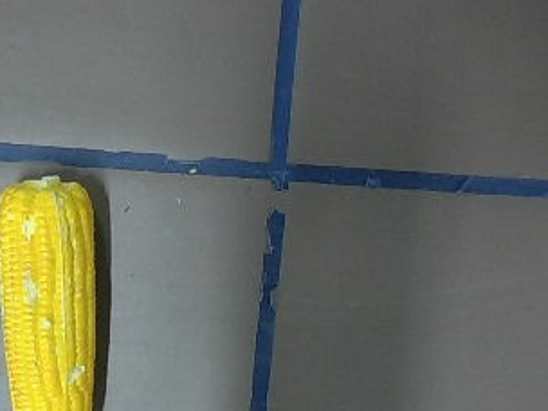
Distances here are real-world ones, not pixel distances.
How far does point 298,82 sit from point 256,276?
11.0 cm

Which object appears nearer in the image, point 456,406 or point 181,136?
point 181,136

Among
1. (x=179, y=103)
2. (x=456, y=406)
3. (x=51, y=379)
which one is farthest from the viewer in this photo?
(x=456, y=406)

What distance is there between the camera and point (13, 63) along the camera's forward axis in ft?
1.468

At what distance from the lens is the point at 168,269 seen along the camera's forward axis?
0.469m

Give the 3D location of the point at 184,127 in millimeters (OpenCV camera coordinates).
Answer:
(-49, -43, 460)

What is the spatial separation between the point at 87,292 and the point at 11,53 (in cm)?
13.7

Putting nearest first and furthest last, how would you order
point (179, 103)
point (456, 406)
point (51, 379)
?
point (51, 379), point (179, 103), point (456, 406)

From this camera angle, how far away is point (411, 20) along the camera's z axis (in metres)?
0.465

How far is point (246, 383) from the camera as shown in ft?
1.579

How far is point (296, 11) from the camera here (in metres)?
0.459

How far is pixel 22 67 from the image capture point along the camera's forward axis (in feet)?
1.470

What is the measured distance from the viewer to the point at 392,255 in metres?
0.480

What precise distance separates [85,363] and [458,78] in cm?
25.4

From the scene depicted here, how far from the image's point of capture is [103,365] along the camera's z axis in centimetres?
47.2

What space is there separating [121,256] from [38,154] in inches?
2.89

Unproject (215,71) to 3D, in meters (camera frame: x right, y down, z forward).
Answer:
(-0.032, -0.073, 0.458)

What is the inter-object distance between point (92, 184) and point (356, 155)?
147 mm

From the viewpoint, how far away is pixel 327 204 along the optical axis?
0.473 m

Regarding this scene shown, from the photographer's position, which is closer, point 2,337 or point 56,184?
point 56,184

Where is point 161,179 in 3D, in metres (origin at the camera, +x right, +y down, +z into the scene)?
(-0.063, -0.015, 0.463)

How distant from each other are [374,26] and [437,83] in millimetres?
47

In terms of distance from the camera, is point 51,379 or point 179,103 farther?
point 179,103
